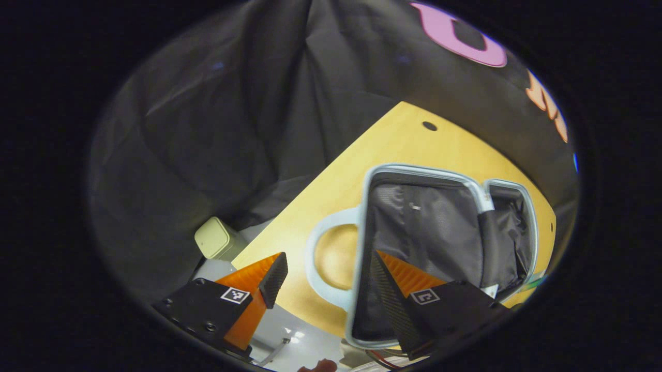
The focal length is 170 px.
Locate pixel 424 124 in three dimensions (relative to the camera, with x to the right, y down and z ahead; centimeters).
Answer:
(30.9, -24.1, 44.5)

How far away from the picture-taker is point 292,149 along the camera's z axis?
742mm

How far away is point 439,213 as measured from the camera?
8.58 inches

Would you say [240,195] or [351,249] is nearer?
[351,249]

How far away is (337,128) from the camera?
0.797 meters

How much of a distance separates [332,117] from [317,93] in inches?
6.48

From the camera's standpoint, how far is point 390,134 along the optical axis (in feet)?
1.319

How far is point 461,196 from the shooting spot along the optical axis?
0.224 m

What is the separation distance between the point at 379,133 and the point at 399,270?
1.278 ft

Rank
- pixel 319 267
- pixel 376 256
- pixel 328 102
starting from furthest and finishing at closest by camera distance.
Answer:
pixel 328 102, pixel 319 267, pixel 376 256

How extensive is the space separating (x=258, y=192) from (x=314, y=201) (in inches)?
22.77

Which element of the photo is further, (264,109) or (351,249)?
(264,109)

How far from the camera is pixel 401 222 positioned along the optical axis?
21.6 centimetres

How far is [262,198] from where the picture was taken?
2.607ft

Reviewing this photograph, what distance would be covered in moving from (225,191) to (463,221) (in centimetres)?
77.7

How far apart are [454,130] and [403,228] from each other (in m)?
0.518

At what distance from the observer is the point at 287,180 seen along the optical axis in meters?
0.841

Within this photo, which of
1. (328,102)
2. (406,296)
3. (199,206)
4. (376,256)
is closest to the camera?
(406,296)

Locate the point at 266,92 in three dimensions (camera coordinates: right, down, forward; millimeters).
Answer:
(-228, -391, 467)

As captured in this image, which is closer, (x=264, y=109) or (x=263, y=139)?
(x=264, y=109)

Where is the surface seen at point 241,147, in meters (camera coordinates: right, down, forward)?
(-0.336, -0.178, 0.542)

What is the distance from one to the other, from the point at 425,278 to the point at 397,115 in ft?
1.789

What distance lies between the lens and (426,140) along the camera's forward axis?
39.1 centimetres
